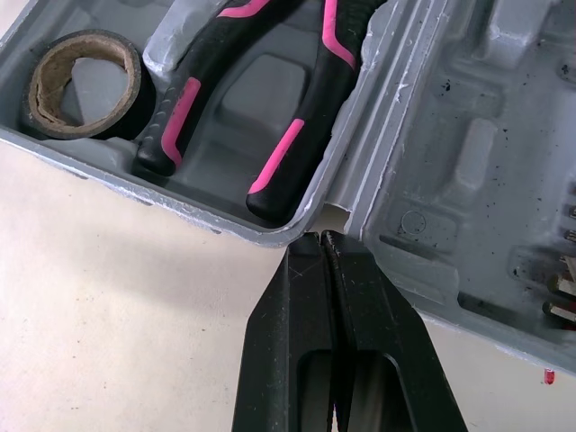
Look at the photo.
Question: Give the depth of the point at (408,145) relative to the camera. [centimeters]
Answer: It's about 11.4 centimeters away.

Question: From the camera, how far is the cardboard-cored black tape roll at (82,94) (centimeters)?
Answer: It's about 12.2 centimeters away.

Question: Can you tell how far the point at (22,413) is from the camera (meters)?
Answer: Estimated at 0.102 meters.

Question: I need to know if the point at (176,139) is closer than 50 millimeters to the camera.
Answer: no

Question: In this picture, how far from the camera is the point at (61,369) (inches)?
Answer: 4.1 inches, roughly.

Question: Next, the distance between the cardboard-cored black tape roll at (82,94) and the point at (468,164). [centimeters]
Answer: Best guess: 13.3 centimeters.

